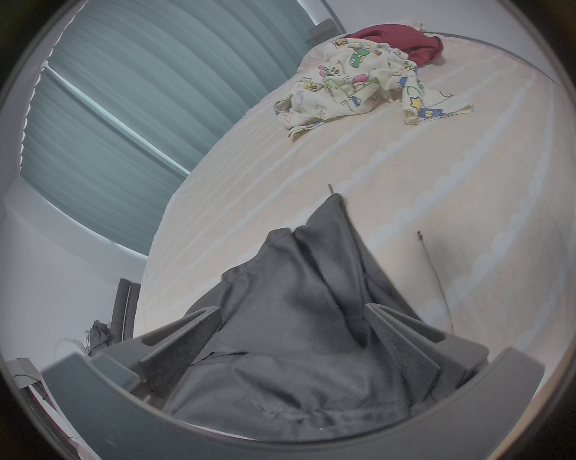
For this image, determine the depth of the spot at pixel x=406, y=115. Measure in metres. Number only.
=> 0.141
For this image, determine the depth of the spot at pixel x=391, y=115. Measure in metres. Number only.
=> 0.177
For this image, determine the depth of the spot at pixel x=198, y=327. Measure in metres. Number only.
=> 0.066
For this image, determine the depth of the spot at pixel x=175, y=142. Measure in metres. Number only.
=> 1.109
For this image, determine the depth of the spot at pixel x=215, y=210. Measure in metres. Number only.
=> 0.376
For this image, determine the depth of the spot at pixel x=196, y=239. Measure in metres. Number only.
=> 0.378
Depth to the spot at pixel x=339, y=303, please. Measure in metres. Number only.
=> 0.117
Calculate the distance from the spot at pixel x=391, y=115 to the spot at pixel x=215, y=210. Measure in metres. Number only.
=> 0.415
